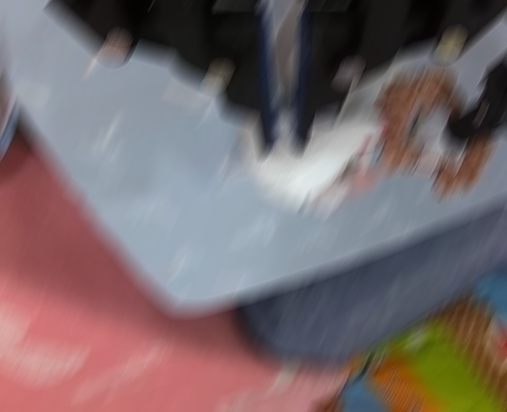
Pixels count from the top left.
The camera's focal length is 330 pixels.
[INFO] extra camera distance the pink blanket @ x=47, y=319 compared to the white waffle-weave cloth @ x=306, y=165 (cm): 16.3
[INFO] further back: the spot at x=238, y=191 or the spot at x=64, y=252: spot at x=64, y=252
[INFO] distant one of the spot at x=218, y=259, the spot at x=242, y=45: spot at x=218, y=259
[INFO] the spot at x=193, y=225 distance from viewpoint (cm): 34.1
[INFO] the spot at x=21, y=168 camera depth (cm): 35.8
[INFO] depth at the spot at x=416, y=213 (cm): 42.9
